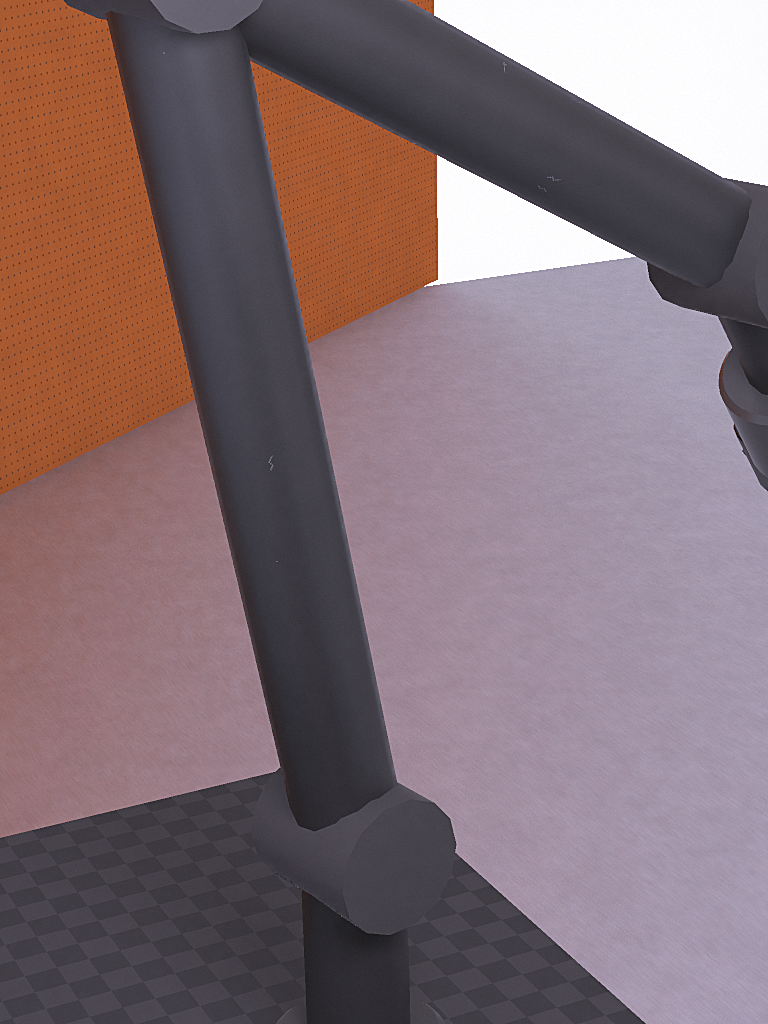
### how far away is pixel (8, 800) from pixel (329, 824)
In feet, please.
Roughly 6.9 ft.

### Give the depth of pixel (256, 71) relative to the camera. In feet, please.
The depth is 15.4 ft.

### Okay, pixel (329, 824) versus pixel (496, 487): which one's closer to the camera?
Pixel (329, 824) is in front.

